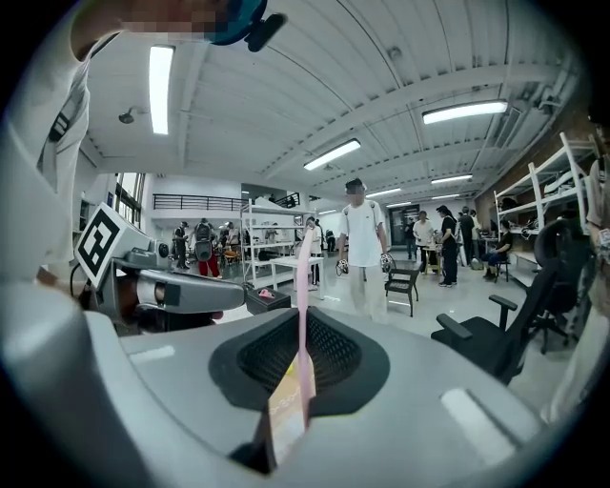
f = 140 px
In this image, the point at (x=323, y=128) is behind the point at (x=175, y=291) by roughly 6.3 ft.
Looking at the point at (x=269, y=172) and the point at (x=376, y=305), the one further back is the point at (x=269, y=172).
Between the point at (x=259, y=276) and the point at (x=310, y=181), the one more in the foreground is the point at (x=259, y=276).
